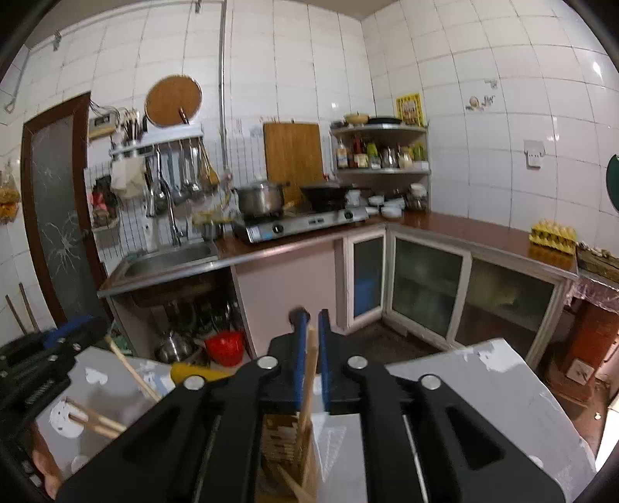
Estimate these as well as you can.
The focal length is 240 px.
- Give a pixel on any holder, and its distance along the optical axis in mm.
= column 286, row 445, 174 mm
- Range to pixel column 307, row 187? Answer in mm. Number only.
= 1327
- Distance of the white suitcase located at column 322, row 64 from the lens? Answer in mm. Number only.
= not in frame
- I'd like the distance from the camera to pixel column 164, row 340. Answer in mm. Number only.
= 1045
